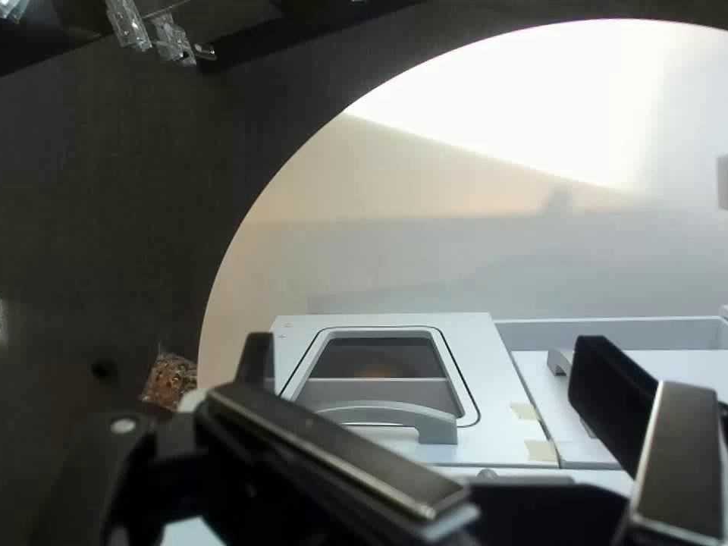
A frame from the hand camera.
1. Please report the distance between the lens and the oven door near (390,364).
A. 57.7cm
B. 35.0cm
A
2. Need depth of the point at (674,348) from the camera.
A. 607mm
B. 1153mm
A
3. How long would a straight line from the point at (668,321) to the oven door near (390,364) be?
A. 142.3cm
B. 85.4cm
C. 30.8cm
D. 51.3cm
C
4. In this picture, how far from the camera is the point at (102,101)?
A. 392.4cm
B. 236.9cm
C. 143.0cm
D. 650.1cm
C
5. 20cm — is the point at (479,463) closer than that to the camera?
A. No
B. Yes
A
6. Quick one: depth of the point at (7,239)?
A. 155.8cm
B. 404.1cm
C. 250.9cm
A
